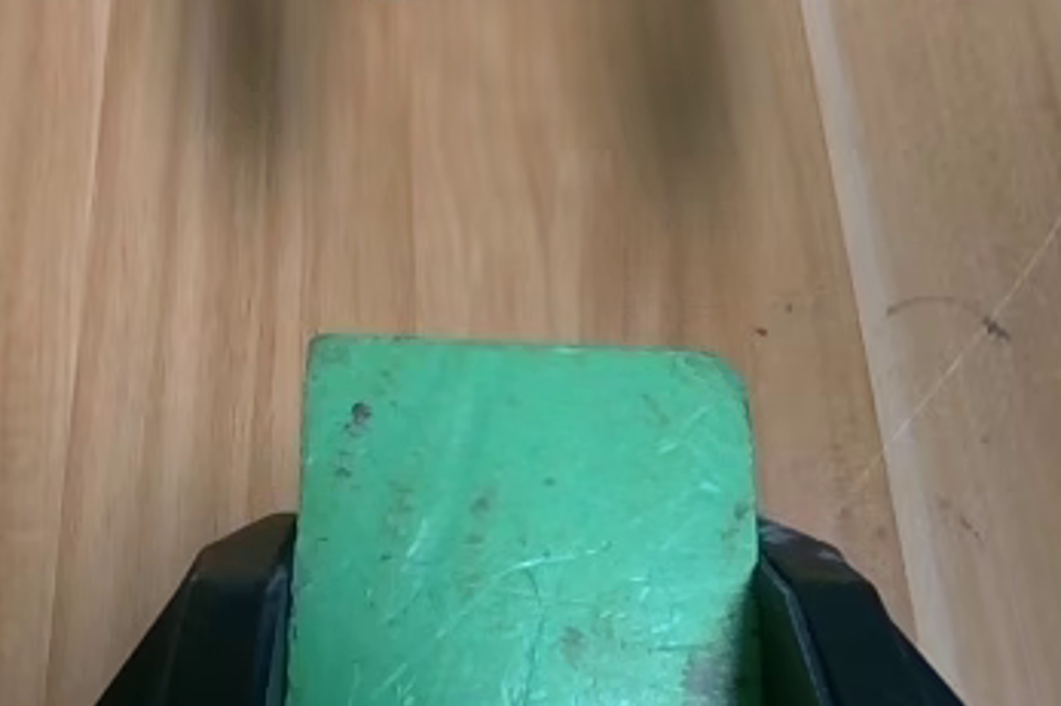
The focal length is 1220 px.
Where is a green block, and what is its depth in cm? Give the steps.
Location: (524, 631)
Opposite edges: (295, 569), (747, 588)
Size in the image = √((747 − 295)² + (588 − 569)²) = 452 px
Real size ≈ 4.0 cm
Distance = focal length × real size / size in the image = 1220 × 4.0 / 452 = 10.8 cm
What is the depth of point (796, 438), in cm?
19.1
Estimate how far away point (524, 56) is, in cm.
21.5
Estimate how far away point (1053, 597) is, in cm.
18.4
